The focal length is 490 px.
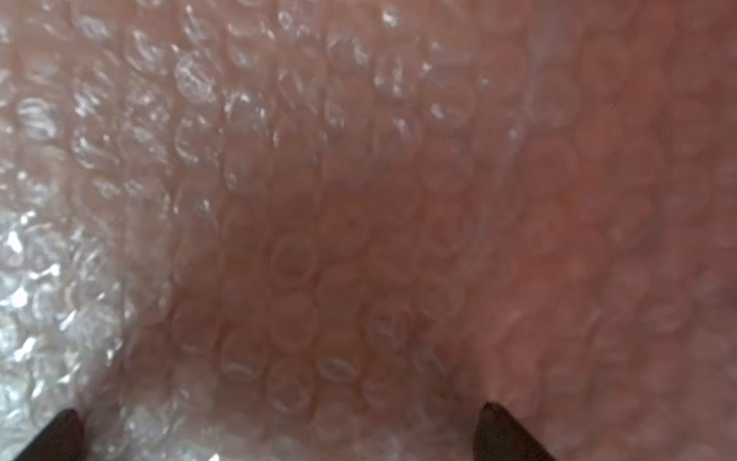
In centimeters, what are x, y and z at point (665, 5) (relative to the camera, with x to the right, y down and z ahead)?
(5.3, -3.9, 9.6)

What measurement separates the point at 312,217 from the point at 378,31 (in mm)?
34

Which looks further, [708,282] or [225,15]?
[708,282]

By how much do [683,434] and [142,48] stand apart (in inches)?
4.95

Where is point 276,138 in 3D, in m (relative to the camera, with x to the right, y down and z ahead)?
(-0.017, -0.016, 0.088)

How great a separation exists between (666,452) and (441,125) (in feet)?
0.25

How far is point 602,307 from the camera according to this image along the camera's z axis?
0.11 meters

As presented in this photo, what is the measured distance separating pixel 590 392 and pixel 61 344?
103mm

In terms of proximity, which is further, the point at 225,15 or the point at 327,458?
the point at 327,458

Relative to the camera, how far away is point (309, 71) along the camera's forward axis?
86mm

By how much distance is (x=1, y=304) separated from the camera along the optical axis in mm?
86

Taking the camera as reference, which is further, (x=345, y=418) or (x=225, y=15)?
(x=345, y=418)

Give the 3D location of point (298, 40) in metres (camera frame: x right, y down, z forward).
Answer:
(-0.013, -0.032, 0.085)

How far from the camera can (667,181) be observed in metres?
0.10

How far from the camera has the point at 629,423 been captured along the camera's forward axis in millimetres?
113

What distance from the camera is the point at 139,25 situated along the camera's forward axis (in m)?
0.08

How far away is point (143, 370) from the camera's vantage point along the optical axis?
94 millimetres

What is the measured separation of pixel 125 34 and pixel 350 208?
51 mm

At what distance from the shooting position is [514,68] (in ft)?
0.31

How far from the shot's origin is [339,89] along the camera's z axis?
0.289 ft
